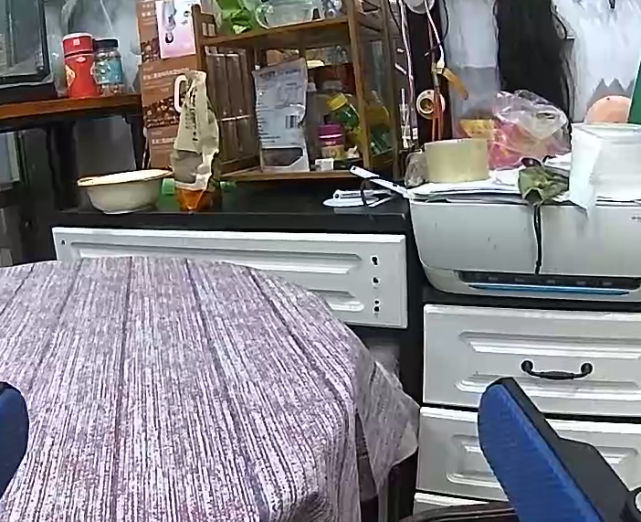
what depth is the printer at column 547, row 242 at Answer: around 0.707 m
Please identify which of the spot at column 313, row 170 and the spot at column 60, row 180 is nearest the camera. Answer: the spot at column 313, row 170
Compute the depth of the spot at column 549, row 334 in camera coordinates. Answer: around 0.782 m
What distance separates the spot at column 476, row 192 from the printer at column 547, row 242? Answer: around 0.120 m
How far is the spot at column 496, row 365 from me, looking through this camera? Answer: around 0.828 m
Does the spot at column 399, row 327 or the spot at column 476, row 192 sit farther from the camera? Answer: the spot at column 399, row 327
